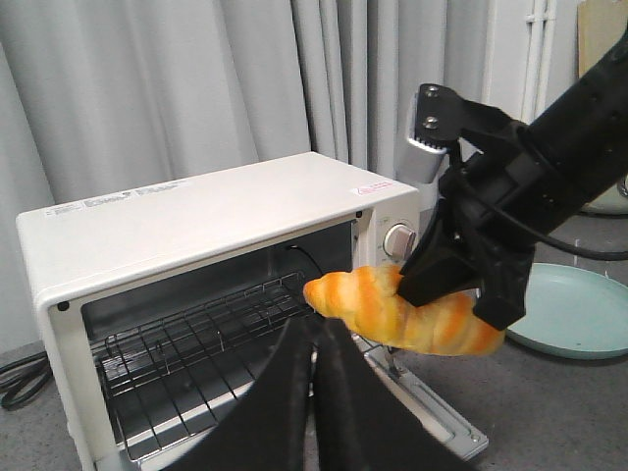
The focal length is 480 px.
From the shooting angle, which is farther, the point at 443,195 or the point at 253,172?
the point at 253,172

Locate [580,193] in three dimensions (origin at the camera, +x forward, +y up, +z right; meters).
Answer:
(0.254, 0.011, 0.138)

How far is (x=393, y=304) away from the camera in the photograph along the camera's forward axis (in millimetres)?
336

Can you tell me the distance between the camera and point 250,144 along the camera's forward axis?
712 millimetres

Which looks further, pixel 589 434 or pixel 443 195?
pixel 589 434

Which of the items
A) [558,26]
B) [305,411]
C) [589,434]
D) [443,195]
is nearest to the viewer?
[305,411]

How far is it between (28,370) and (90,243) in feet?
0.860

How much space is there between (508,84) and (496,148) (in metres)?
0.836

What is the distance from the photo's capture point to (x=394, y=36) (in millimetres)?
799

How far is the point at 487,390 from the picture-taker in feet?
1.661

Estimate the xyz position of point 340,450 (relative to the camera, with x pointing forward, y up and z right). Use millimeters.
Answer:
(65, -31, 3)

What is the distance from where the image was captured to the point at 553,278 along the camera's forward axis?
26.68 inches

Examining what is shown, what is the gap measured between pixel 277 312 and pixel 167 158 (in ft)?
0.899

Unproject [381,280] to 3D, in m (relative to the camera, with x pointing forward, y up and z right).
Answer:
(0.347, -0.046, 0.048)

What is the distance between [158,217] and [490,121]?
31.3cm

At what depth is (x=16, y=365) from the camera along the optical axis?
0.568 meters

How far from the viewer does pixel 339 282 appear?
14.34 inches

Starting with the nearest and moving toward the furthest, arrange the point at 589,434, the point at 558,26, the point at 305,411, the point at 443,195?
the point at 305,411 < the point at 443,195 < the point at 589,434 < the point at 558,26

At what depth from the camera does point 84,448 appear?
377 mm

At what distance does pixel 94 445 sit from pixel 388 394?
0.391 meters

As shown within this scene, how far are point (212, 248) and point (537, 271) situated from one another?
0.494 m

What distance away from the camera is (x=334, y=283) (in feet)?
1.203

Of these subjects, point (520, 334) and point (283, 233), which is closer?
point (283, 233)
